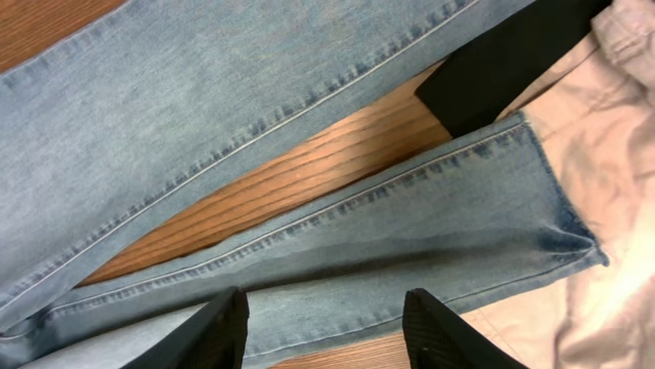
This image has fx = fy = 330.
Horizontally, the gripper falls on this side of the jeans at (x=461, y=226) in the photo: left
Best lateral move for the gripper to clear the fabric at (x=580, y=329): left.
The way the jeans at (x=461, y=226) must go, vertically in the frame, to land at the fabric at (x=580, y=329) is down.
